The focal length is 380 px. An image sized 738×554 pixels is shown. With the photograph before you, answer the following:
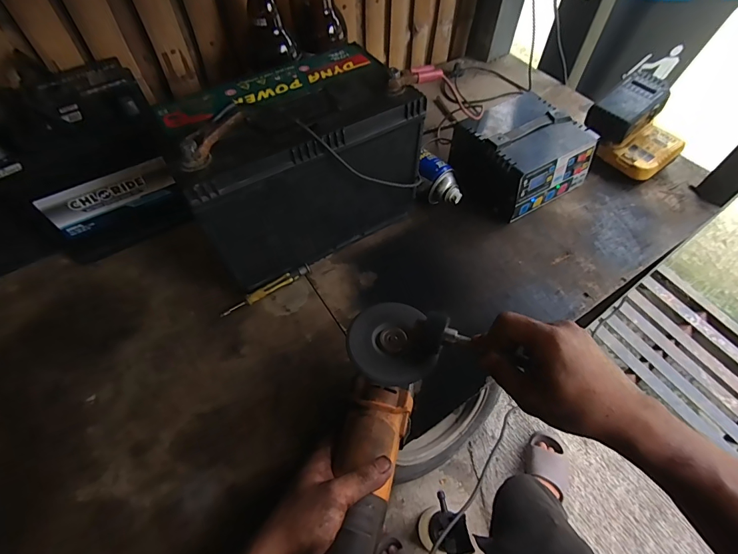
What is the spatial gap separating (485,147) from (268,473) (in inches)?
21.00

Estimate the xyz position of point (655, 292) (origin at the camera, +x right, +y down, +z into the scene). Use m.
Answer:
(1.078, 0.059, 1.415)

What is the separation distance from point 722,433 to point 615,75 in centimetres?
124.0

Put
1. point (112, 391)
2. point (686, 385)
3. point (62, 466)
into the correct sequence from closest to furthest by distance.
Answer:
point (62, 466) < point (112, 391) < point (686, 385)

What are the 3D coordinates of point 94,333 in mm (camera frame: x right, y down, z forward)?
(-369, 76, 505)

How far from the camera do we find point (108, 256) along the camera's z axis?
22.85 inches

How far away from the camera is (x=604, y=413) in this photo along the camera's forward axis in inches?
11.28

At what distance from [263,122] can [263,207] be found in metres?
0.096

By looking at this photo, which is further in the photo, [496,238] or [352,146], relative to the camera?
[496,238]

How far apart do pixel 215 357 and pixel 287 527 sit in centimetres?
25.0

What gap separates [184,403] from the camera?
45.0 centimetres

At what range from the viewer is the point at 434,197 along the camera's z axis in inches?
23.78

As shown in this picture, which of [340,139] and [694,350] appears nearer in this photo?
[340,139]

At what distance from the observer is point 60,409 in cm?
44.7

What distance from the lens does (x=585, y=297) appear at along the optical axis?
1.739 feet

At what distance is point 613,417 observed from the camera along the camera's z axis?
284mm

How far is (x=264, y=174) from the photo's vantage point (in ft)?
1.327

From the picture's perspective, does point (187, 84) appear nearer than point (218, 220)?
No

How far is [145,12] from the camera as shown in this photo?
1.794 ft

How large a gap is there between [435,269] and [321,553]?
14.75 inches

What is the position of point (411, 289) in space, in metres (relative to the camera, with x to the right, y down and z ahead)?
(0.062, 0.019, 0.541)

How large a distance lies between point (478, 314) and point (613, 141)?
1.332ft

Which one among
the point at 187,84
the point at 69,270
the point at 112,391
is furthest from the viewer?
the point at 187,84
